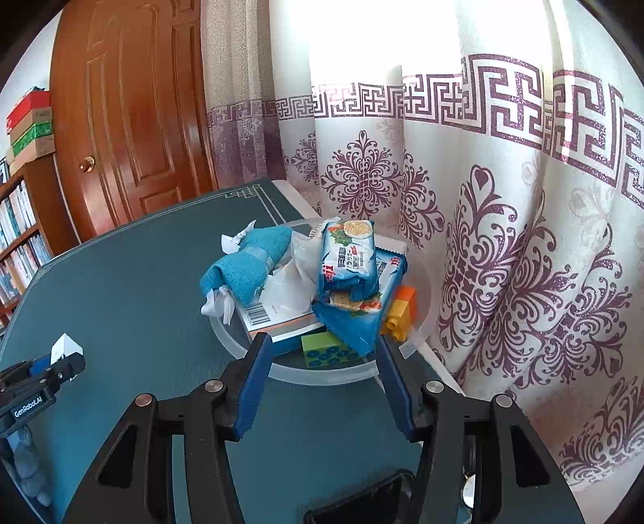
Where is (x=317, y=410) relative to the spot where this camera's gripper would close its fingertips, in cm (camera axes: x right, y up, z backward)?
(-0.5, -6.8, -3.8)

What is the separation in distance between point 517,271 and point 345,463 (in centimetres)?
17.0

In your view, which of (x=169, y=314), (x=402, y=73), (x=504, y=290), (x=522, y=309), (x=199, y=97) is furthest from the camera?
(x=199, y=97)

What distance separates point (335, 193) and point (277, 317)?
8.49 inches

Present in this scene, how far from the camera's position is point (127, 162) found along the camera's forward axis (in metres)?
0.709

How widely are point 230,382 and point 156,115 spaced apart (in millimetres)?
1096

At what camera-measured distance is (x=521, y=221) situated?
108 millimetres

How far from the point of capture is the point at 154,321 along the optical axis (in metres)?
0.237

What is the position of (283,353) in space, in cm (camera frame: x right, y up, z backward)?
(-3.3, -6.6, -19.4)

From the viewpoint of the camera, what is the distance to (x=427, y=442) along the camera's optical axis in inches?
2.20

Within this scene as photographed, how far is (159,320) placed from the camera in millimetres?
240

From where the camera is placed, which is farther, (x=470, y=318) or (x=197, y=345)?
(x=197, y=345)

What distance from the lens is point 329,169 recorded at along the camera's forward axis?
325 millimetres

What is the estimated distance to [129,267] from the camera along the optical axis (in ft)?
1.063

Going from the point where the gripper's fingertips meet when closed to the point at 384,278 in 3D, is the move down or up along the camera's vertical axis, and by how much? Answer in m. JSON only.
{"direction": "up", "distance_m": 0.032}

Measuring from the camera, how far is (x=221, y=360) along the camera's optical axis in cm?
20.4

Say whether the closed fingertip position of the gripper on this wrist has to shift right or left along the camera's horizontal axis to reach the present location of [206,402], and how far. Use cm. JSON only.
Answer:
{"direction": "left", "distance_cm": 3.9}

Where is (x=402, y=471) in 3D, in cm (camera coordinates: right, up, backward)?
(5.2, -13.0, -11.8)

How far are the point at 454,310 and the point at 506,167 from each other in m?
0.112

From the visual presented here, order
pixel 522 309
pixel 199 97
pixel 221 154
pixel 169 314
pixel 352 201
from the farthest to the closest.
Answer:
pixel 199 97 > pixel 221 154 > pixel 352 201 > pixel 169 314 > pixel 522 309

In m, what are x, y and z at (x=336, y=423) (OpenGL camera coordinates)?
(0.010, -0.110, -0.159)

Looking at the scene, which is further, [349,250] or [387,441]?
[349,250]

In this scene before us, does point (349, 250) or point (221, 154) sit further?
point (221, 154)

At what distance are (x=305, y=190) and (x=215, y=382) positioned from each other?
505 mm

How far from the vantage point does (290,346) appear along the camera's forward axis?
193mm

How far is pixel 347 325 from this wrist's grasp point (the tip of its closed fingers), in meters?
0.048

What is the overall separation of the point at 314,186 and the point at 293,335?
16.33 inches
